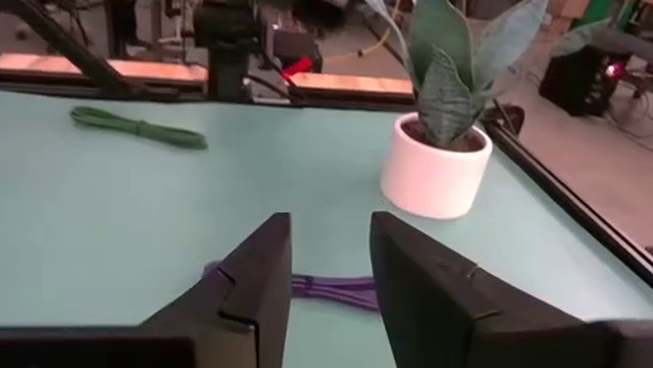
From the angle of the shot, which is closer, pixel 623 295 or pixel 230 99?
pixel 623 295

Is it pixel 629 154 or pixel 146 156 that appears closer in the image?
pixel 146 156

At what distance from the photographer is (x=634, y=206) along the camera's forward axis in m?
2.13

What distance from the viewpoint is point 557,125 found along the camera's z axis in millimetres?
2871

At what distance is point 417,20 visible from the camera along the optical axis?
1.096 ft

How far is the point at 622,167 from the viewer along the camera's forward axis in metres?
2.47

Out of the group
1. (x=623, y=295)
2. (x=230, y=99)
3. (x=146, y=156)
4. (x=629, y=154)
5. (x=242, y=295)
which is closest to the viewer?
(x=242, y=295)

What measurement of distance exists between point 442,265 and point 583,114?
11.545 ft

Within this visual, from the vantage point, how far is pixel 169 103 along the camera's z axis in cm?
56.3

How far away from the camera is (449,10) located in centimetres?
31.5

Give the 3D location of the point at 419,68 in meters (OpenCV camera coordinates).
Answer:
(0.078, -0.098, 0.371)

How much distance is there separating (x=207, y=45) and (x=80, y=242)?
0.30m

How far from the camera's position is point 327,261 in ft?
1.20

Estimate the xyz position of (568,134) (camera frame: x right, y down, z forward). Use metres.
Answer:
(1.478, -0.306, 2.764)

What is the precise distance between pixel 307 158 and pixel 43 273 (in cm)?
28.1

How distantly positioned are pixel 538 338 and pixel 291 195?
395mm

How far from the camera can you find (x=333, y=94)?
635 mm
